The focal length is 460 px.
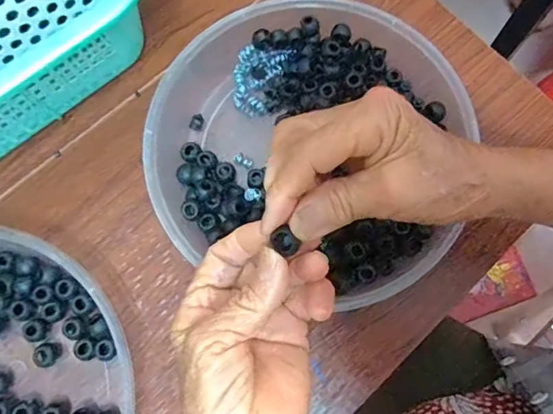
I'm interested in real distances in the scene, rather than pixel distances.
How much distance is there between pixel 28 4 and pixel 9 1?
13 mm

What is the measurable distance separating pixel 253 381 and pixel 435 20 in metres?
0.322

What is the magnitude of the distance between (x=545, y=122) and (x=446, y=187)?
0.212 m

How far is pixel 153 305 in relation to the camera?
34.1 centimetres

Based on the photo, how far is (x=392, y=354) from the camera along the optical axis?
32.0cm

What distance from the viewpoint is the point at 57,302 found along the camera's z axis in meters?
0.330

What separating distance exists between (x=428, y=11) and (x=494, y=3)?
779 millimetres

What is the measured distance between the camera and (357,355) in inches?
12.60

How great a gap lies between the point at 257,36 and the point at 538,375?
34.0cm

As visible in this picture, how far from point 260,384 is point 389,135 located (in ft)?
0.444

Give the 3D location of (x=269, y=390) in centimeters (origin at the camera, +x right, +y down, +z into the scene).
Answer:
(-0.2, 8.9, 22.6)

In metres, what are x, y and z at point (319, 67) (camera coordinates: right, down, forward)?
(0.035, -0.110, 0.354)

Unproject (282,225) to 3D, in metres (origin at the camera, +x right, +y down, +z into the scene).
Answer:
(0.004, 0.009, 0.226)

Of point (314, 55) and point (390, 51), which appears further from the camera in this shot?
point (390, 51)

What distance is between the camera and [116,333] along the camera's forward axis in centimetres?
30.2

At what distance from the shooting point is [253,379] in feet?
0.734

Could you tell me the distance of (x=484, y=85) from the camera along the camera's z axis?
0.368 metres

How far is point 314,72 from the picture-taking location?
1.161 feet

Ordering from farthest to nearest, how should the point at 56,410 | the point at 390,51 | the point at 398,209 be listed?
1. the point at 390,51
2. the point at 56,410
3. the point at 398,209

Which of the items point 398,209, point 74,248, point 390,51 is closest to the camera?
point 398,209

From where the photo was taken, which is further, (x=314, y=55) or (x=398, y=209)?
(x=314, y=55)

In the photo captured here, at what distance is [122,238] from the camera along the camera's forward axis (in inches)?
13.86

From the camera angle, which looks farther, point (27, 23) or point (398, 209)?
point (27, 23)
